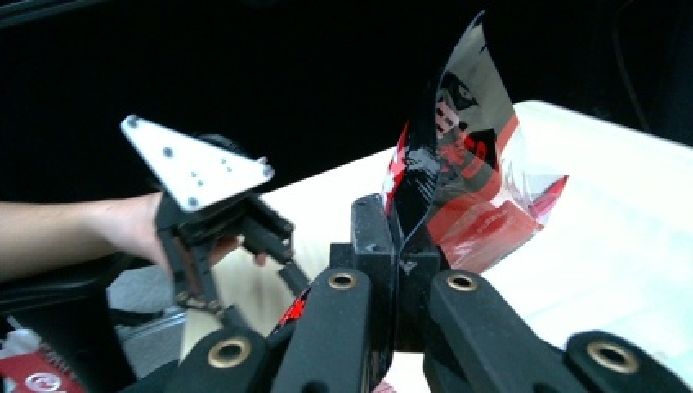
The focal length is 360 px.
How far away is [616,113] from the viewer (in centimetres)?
124.8

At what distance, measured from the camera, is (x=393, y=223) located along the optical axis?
3.58 inches

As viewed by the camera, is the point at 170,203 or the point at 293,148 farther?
the point at 293,148

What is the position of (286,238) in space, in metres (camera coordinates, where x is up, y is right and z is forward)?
(-0.034, -0.049, 0.297)

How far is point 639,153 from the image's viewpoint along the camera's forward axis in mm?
427

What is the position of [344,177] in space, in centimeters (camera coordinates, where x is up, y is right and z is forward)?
(3.1, -0.2, 54.5)

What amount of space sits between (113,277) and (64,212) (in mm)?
84

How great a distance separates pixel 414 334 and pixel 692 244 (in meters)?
0.360

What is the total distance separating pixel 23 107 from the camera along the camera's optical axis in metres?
0.898

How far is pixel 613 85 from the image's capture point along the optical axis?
122.0 centimetres

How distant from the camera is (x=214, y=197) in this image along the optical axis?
9.38 inches

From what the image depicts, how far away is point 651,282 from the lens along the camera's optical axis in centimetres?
28.2

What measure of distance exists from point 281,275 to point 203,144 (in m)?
0.117

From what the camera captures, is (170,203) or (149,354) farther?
(149,354)

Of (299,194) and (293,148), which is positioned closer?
(299,194)

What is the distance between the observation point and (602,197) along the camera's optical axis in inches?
14.90

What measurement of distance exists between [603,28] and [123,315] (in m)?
1.908
